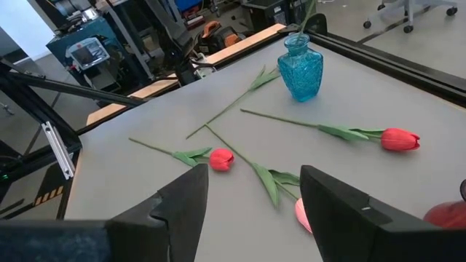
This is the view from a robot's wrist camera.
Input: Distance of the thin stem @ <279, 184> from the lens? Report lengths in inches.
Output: 14.2 inches.
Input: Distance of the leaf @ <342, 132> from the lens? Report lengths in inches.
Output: 15.0 inches.
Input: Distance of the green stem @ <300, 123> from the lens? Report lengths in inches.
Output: 17.7 inches.
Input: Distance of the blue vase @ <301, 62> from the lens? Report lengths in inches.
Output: 17.1 inches.
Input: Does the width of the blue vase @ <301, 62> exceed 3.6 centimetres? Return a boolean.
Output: True
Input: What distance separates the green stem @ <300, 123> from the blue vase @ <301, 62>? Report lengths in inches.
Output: 4.5 inches.
